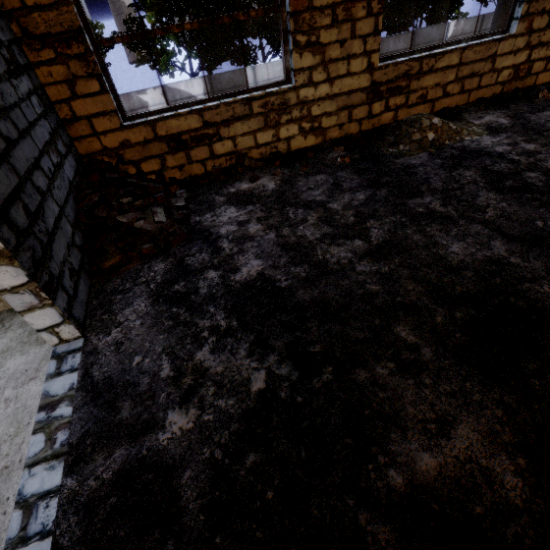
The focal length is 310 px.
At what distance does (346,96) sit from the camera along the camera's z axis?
5.92 metres

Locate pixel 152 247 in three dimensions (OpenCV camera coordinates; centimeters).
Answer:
(-160, -35, 407)

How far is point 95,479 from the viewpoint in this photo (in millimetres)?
2101

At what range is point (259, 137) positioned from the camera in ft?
19.1

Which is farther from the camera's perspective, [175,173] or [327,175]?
[175,173]

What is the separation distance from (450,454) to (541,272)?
2129 millimetres

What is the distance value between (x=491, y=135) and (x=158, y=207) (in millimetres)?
5666

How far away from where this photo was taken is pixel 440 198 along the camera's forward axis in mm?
4249

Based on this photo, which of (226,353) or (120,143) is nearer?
(226,353)

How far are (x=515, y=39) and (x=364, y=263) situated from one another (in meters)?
6.41

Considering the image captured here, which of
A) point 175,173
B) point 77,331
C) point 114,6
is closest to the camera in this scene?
point 77,331

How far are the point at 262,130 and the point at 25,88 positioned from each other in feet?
11.2

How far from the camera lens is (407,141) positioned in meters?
5.59

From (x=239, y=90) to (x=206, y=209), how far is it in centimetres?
220

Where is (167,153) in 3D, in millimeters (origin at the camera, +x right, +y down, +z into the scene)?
(-1863, -2075, 5472)

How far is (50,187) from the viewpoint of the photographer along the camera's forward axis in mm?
3565

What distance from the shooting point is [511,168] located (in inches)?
182

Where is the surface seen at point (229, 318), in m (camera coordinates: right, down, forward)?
(-0.46, 0.44, 3.09)

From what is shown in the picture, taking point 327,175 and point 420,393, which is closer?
point 420,393

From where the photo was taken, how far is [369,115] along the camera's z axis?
6.28 meters

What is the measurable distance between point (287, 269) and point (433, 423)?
2015 millimetres

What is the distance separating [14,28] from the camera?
159 inches

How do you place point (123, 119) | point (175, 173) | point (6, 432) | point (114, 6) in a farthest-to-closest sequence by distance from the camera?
point (114, 6), point (175, 173), point (123, 119), point (6, 432)
